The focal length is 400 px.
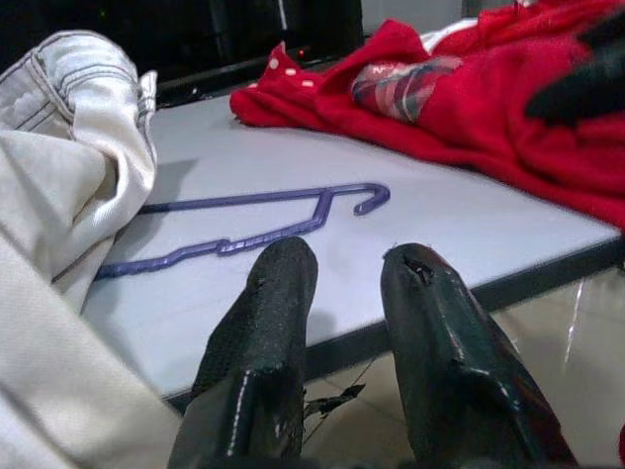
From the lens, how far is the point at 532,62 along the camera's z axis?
9.00 inches

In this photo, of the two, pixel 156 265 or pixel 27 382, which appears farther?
pixel 156 265

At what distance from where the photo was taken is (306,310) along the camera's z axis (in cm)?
7.9

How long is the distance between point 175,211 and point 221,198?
0.032m

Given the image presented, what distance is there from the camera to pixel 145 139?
0.873 ft

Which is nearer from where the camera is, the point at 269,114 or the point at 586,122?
the point at 586,122

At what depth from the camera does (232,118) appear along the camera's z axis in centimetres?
54.1

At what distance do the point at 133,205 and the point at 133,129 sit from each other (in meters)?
0.054

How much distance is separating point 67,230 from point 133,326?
0.163 ft

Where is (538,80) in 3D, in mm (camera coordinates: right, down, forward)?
(126, -86, 223)

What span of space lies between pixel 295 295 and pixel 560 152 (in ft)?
0.599

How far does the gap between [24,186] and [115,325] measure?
0.210 feet

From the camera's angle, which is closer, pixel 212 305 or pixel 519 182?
pixel 212 305

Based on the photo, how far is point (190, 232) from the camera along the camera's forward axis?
0.768 feet

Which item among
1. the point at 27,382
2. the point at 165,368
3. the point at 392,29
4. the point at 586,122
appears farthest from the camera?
the point at 392,29

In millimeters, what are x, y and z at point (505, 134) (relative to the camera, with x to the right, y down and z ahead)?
(110, -57, 228)

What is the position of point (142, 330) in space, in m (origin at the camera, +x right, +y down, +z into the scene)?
(-0.069, 0.039, 0.162)

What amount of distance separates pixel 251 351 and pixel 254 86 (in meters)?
0.467

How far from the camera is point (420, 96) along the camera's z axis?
0.933 ft

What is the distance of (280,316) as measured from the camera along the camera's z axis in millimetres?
68

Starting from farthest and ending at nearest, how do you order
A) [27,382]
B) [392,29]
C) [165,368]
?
[392,29] → [165,368] → [27,382]

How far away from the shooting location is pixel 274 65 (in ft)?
1.550

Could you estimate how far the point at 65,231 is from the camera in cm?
16.7
